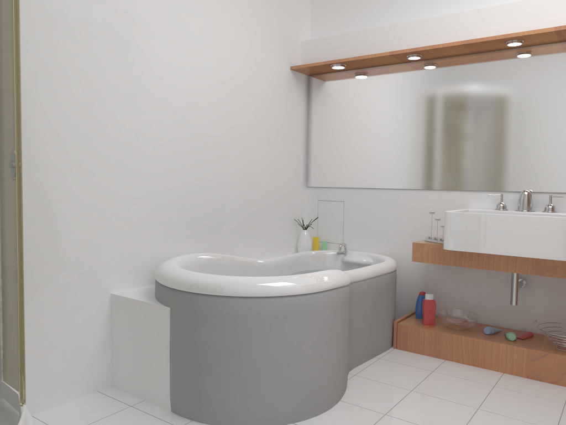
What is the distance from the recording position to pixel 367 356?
2.97 meters

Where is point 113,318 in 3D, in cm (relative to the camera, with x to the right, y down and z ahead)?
(-87, 54, 252)

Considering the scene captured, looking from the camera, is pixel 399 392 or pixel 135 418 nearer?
pixel 135 418

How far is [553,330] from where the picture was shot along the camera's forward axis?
2.98 meters

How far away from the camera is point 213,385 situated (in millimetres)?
2150

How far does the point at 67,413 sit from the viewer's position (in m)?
2.25

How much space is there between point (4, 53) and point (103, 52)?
729 mm

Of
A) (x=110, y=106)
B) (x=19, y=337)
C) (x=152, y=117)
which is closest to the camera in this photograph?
(x=19, y=337)

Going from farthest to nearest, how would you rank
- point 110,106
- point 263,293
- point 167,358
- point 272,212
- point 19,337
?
point 272,212 → point 110,106 → point 167,358 → point 263,293 → point 19,337

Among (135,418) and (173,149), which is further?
(173,149)

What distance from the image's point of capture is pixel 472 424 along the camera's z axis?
7.27ft

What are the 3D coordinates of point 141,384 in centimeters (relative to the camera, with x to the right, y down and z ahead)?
(-69, 85, 241)

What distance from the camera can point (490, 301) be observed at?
3.19 meters

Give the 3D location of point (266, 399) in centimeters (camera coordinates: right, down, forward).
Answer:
(-7, 82, 214)

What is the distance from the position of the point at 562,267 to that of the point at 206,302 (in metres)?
1.90

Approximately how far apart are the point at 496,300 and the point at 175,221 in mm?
2095

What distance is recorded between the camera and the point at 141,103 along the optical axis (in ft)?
8.60

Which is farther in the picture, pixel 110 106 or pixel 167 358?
pixel 110 106

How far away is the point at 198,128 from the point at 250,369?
1.50 meters

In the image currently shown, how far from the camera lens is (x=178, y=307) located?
2220 mm

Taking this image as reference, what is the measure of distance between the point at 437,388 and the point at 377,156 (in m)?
1.69

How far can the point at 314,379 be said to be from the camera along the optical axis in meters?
2.24

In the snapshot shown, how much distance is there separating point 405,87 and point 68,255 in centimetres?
245
